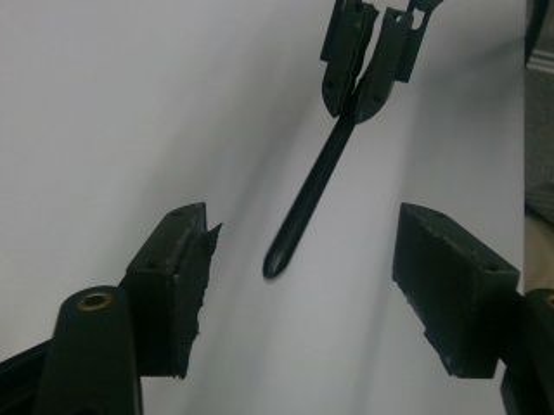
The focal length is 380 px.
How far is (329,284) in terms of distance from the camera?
0.242 meters

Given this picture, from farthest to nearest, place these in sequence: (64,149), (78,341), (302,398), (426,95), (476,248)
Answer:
(426,95) → (64,149) → (302,398) → (476,248) → (78,341)

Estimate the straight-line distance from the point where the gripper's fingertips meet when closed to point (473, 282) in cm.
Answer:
5.2

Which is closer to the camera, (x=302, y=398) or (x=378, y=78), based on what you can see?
(x=378, y=78)

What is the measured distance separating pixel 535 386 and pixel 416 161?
0.785ft

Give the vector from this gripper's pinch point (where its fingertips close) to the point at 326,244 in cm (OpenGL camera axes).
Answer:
(2.6, -1.8, -14.0)

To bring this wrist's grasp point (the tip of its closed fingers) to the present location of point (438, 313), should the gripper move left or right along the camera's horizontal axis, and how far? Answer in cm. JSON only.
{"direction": "right", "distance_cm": 2.8}

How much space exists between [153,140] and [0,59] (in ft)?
0.564

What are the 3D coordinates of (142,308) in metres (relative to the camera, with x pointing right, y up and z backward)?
(-0.026, -0.019, -0.072)

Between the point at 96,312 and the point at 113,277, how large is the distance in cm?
19.3

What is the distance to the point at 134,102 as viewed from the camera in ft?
1.002

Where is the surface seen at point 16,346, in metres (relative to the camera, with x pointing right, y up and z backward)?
(-0.157, -0.084, -0.221)

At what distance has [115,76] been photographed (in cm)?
31.8

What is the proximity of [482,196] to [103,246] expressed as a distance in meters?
0.267

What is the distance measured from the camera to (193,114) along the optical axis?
11.83 inches

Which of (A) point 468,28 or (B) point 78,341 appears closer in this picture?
(B) point 78,341

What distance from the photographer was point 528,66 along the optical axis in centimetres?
119.9

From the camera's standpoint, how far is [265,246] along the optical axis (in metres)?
0.253

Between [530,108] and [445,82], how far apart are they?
1035 millimetres

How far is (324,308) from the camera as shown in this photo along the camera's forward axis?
23.5cm

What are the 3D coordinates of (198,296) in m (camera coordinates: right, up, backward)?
(-0.019, -0.021, -0.090)

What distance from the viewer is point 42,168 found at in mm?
276

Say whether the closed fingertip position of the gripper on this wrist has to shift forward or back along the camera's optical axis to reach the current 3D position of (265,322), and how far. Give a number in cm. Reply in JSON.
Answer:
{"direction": "forward", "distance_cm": 11.7}

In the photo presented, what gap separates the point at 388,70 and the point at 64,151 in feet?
0.818

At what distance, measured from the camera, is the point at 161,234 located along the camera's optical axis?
0.085 metres

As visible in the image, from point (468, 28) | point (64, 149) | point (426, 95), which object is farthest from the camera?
point (468, 28)

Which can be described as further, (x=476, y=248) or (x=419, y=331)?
(x=419, y=331)
